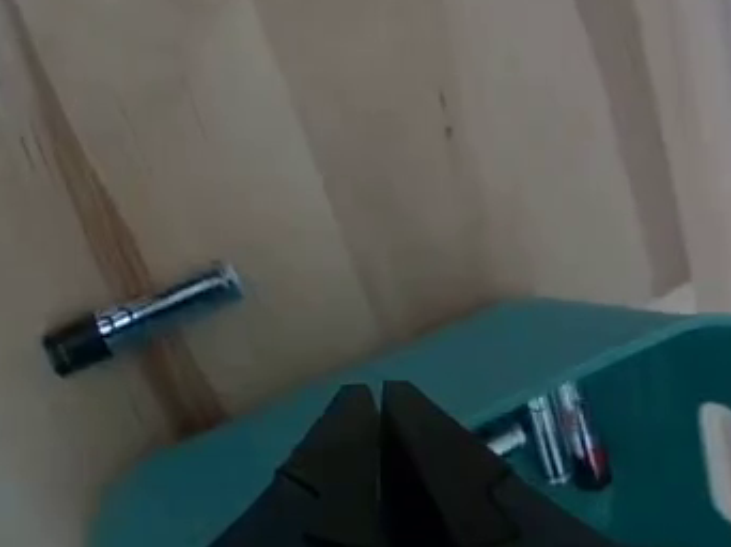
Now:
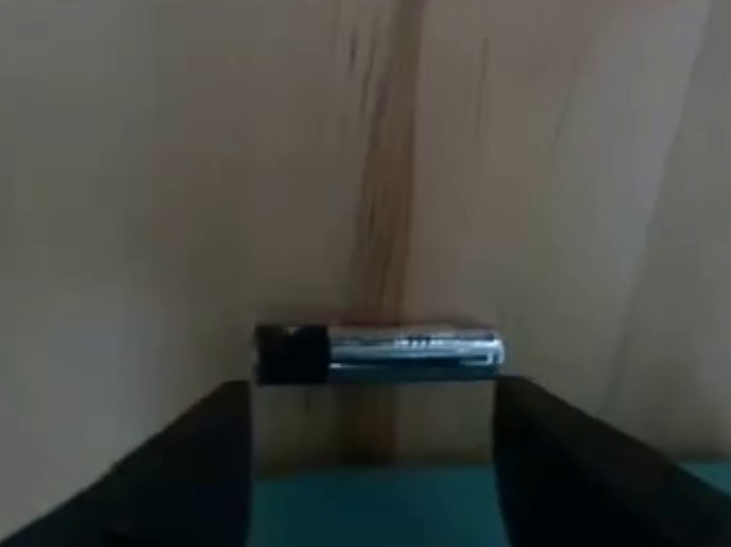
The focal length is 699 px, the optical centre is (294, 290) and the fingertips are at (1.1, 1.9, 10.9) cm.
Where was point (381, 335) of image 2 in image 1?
[139, 303]
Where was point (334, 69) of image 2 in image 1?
[18, 165]
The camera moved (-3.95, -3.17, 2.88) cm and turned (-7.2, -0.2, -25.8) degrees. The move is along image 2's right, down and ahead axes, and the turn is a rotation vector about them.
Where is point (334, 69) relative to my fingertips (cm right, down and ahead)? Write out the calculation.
Same point in image 1: (18, 165)
Lens distortion: small
Corrected for the turn = (18, 165) rotated by (7.2, 0.2, 25.8) degrees = (114, -38)
Parallax in x = 114 - 334 = -220 px
Pixels from centre = 114 - 294 = -180 px
Depth = (focal length * move right - pixels from centre * move ahead) / parallax = (699 * (-3.95) - (-180) * 2.88) / (-220) = (-2761.05 - (-518.4)) / (-220) = -2242.65 / (-220) = 10.2 cm
Right of the camera = (x - centre x) * depth / focal length = (334 - 294) * 10.2 / 699 = 0.6 cm
Down from the camera = (y - centre y) * depth / focal length = (69 - 290) * 10.2 / 699 = -3.2 cm
From the fingertips = (right, down, depth) - fingertips = (0.6, -3.2, 10.2) - (1.1, 1.9, 10.9) = (-0.5, -5.1, -0.7) cm
Between the fingers? no
